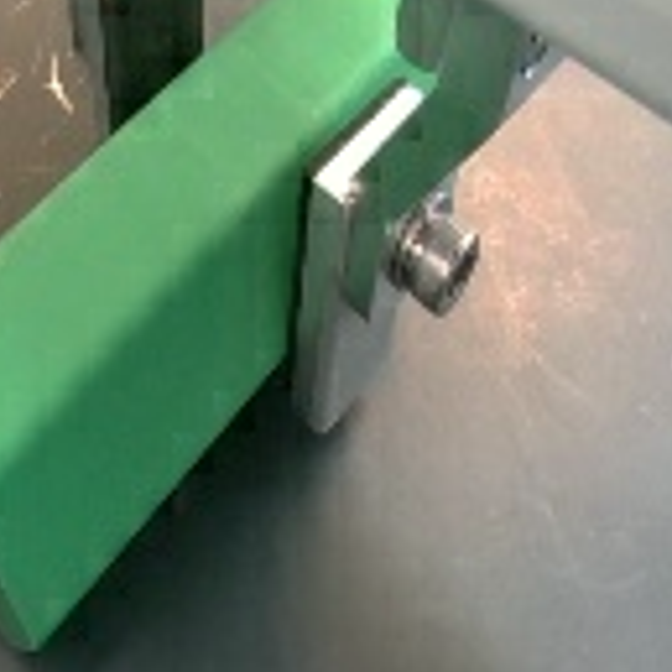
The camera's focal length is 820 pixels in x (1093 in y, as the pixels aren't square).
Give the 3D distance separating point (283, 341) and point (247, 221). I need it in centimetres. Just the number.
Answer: 2.6
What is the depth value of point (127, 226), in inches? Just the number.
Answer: 4.8
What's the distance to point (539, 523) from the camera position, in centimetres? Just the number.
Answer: 14.8
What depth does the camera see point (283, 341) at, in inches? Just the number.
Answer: 5.9
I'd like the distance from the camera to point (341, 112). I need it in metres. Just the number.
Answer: 0.141
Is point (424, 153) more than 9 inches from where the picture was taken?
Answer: no
